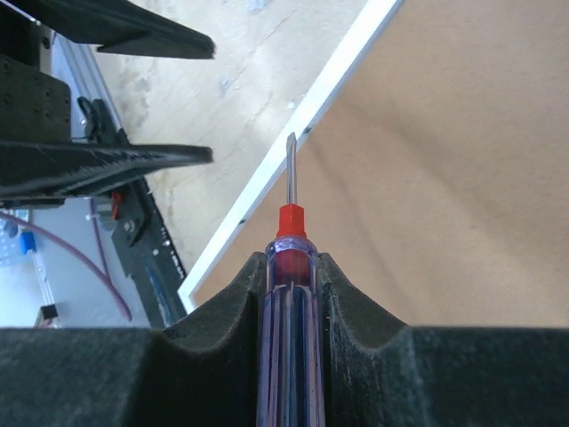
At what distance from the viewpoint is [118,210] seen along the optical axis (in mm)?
501

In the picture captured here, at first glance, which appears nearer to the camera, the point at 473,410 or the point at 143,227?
the point at 473,410

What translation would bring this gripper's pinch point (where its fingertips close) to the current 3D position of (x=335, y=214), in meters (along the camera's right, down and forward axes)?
(0.030, -0.017, 0.100)

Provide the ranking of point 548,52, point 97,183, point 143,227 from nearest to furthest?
point 548,52
point 97,183
point 143,227

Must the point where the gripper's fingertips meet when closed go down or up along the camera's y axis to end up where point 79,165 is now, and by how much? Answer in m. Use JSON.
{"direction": "up", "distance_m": 0.038}

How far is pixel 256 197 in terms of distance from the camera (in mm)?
298

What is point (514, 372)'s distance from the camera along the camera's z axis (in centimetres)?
3.1

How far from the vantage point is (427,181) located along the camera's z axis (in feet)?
0.67

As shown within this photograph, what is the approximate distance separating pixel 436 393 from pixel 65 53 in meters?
0.72

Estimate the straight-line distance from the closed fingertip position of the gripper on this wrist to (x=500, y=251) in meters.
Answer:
0.10

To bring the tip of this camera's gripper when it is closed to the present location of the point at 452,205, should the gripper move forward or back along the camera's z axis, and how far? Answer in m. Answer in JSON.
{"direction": "forward", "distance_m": 0.045}

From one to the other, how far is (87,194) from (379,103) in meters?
0.17

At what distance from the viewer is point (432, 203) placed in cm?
20.1

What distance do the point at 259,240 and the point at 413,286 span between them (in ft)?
0.44

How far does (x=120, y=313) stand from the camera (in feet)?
1.79

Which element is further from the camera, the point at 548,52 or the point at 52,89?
the point at 52,89

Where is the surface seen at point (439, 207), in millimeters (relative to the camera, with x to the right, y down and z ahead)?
(81, -3, 199)

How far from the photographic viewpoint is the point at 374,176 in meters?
0.23

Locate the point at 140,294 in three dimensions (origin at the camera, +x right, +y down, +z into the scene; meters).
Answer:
(-0.183, 0.103, 0.492)

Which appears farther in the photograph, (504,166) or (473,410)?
(504,166)

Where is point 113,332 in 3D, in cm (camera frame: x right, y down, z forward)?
(-1.5, 1.1, 3.5)

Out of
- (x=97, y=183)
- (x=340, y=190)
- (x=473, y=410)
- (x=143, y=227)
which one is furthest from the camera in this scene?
(x=143, y=227)

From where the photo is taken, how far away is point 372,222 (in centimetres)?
23.0

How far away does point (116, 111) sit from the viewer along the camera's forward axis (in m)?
0.50

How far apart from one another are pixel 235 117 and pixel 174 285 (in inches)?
8.18

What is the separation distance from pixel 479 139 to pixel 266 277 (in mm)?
130

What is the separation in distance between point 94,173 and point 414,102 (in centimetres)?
16.1
